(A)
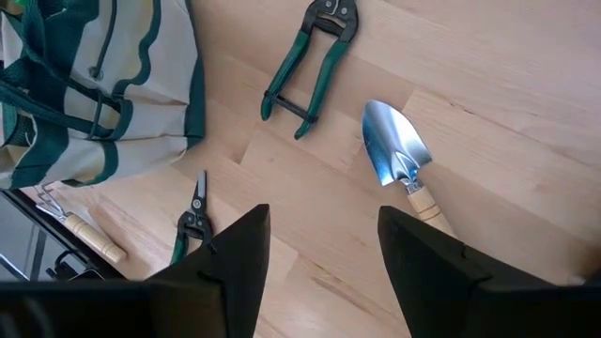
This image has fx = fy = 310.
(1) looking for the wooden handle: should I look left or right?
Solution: left
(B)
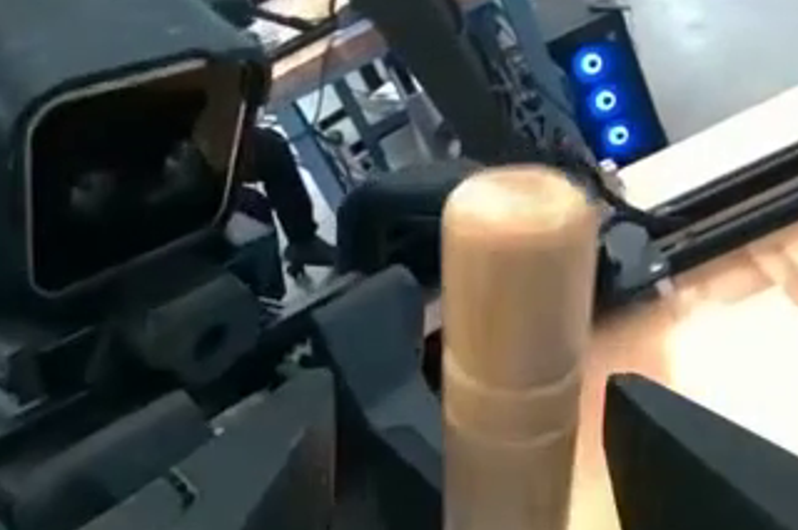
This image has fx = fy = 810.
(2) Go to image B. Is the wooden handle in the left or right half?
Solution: right
